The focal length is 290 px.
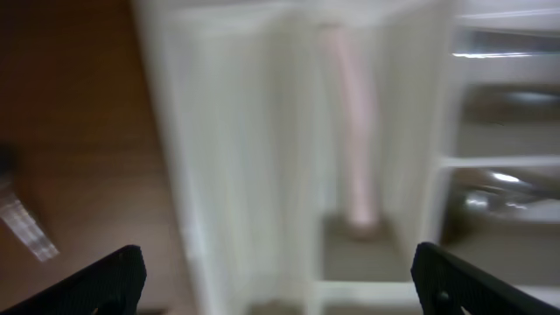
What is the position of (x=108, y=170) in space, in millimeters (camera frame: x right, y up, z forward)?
(-161, -11, 263)

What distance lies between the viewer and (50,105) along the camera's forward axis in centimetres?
24.8

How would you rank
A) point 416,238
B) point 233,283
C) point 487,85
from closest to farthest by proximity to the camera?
point 487,85 < point 416,238 < point 233,283

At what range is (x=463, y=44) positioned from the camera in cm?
19.5

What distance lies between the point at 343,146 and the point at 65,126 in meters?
0.25

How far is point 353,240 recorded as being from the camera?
25.0 cm

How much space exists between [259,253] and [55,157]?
0.21 meters

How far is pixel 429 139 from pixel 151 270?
11.71 inches

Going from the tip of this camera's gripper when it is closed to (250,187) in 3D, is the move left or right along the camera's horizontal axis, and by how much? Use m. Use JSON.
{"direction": "left", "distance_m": 0.026}

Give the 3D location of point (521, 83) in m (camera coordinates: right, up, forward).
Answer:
(0.170, 0.053, 0.199)

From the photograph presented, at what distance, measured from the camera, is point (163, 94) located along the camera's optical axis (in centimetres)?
23.3

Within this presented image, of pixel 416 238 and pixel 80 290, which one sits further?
pixel 416 238

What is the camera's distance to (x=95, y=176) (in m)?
0.27

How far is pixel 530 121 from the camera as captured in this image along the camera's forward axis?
8.11 inches

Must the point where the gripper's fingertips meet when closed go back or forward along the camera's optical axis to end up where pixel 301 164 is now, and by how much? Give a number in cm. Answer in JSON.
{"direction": "forward", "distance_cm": 14.5}

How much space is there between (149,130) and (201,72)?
2.84 inches

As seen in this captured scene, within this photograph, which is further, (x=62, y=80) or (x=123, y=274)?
(x=62, y=80)

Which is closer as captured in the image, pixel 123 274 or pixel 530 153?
pixel 123 274

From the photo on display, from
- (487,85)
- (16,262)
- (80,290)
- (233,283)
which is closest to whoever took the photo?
(80,290)

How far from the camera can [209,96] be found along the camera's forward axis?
22.9 cm

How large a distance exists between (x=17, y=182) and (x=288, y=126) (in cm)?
27.6

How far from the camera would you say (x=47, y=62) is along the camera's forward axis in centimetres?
23.6

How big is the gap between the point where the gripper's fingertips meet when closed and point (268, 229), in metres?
0.17

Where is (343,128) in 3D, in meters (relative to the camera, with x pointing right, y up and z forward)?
(0.049, 0.024, 0.224)

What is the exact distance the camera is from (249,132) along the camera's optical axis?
236 millimetres

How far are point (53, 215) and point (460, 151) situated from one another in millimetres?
386

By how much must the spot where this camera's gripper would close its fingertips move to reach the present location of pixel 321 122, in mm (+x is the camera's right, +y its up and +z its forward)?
(33, 62, 130)
